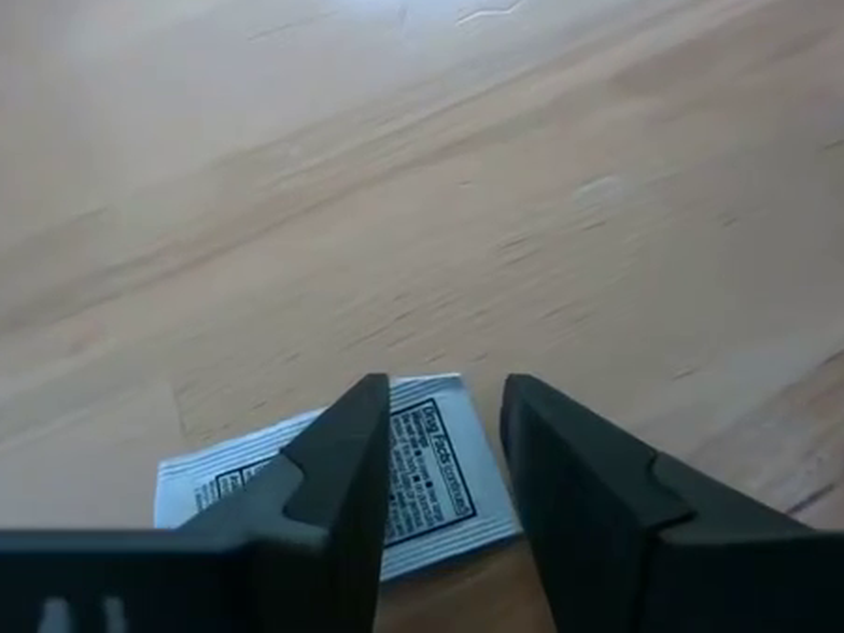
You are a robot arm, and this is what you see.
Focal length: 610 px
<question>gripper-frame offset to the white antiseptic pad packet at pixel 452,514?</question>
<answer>left 0.2 centimetres, down 0.9 centimetres and back 1.8 centimetres</answer>
